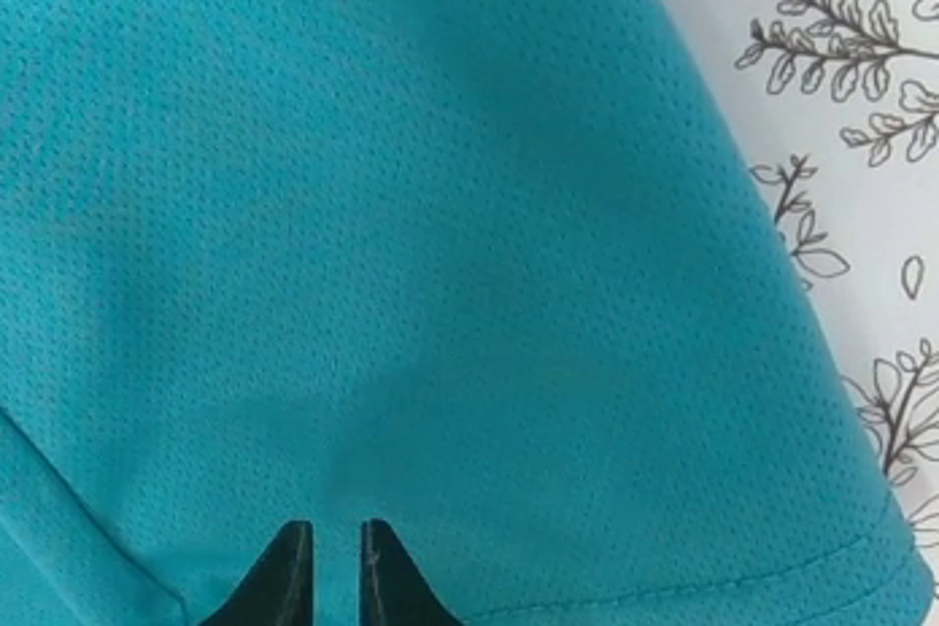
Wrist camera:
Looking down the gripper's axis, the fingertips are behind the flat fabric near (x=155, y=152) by 32 millimetres.
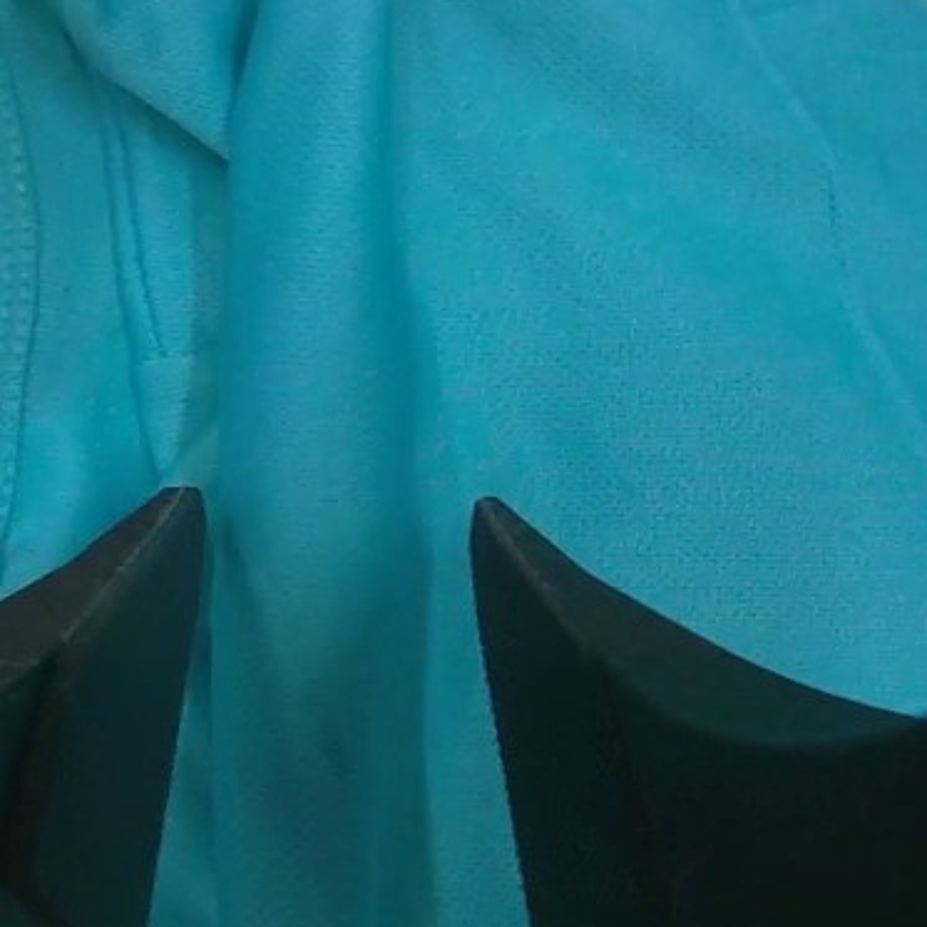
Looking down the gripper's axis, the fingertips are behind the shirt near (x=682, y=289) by 38 millimetres.
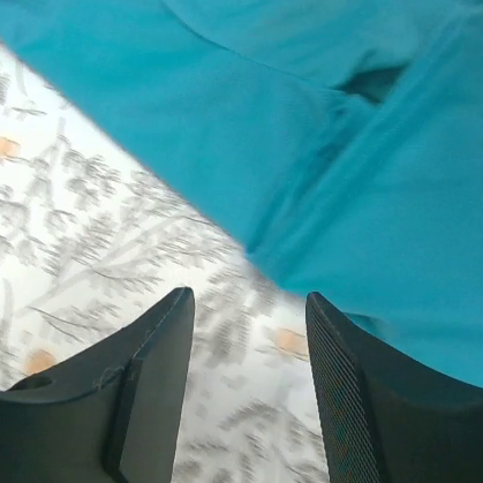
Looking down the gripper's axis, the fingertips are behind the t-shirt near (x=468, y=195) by 74 millimetres.
